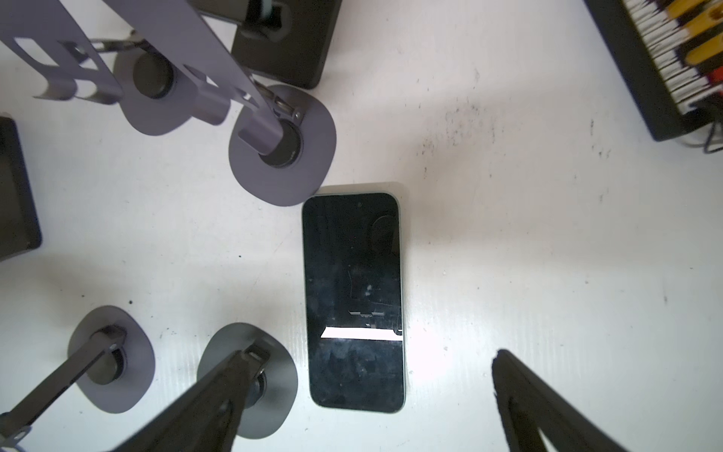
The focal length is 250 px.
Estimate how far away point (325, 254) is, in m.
0.193
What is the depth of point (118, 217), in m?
0.219
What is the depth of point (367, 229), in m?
0.189
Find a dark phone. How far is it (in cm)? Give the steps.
Position in the image: (354, 301)
Edges: (305, 306), (401, 302)
Size in the image = sqrt((401 - 305)^2 + (306 - 302)^2) = 96 px
Real size ≈ 7.3 cm
Depth = focal length * real size / size in the image = 250 * 7.3 / 96 = 19.0 cm
